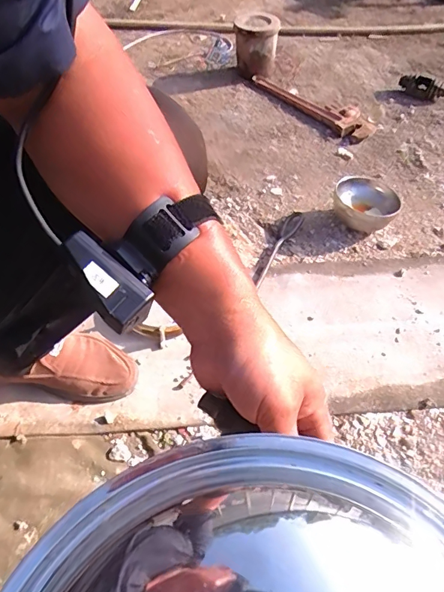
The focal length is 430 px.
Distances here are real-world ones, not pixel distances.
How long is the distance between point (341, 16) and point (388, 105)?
0.80m

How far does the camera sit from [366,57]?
4.866 feet

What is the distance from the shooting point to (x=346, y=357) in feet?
2.21

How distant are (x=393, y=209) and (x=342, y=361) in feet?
1.18

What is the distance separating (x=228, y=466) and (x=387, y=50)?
5.442 ft

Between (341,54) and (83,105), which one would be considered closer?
(83,105)

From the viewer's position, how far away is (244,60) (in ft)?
4.46

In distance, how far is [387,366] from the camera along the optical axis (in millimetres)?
657

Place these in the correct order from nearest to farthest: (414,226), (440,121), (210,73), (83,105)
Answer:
(83,105) < (414,226) < (440,121) < (210,73)

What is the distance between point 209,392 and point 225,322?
0.221 ft

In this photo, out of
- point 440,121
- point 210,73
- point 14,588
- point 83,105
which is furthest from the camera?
point 210,73

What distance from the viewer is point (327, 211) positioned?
0.93 meters

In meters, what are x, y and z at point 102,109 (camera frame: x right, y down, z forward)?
(-0.078, -0.122, 0.291)

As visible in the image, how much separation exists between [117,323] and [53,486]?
0.38 m

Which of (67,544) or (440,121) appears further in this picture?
(440,121)

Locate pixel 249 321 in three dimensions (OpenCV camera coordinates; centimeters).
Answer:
(1.9, 1.8, 29.8)

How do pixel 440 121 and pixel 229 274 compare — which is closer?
pixel 229 274

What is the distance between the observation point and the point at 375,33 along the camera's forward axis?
1476 millimetres

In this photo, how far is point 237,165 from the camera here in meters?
1.09

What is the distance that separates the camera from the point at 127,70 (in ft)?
1.00

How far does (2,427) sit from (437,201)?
91.6 centimetres

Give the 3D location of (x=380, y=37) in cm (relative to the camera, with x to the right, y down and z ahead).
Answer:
(53.7, -87.8, 147.7)

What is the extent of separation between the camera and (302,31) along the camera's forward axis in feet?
5.27
